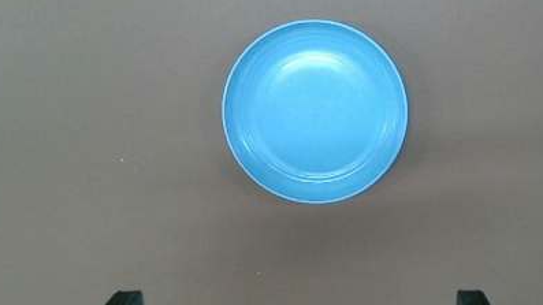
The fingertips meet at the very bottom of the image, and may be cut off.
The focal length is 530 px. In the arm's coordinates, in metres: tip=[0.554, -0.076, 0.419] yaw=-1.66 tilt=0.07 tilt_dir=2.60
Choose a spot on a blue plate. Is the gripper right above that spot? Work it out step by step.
Blue plate: at (313, 103)
Where the gripper would land: (337, 102)
Gap right in the picture: about -0.026 m
Gap up in the picture: about -0.001 m
Picture right, in the arm's axes = (cos(yaw), sin(yaw)) = (cos(-1.66), sin(-1.66)) = (-0.089, -0.996)
Picture up, in the arm's axes = (-sin(yaw), cos(yaw)) = (0.996, -0.089)
Move = gap right * picture right + gap up * picture up = -0.026 * (-0.089, -0.996) + (-0.001) * (0.996, -0.089) = (0.001, 0.026) m
Target = tip + move = (0.554, -0.076) + (0.001, 0.026) = (0.555, -0.050) m
Length of the move = sqrt(0.001^2 + 0.026^2) = 0.026 m
Lined up (within 0.02 m)? 0.026 >= 0.02, so no
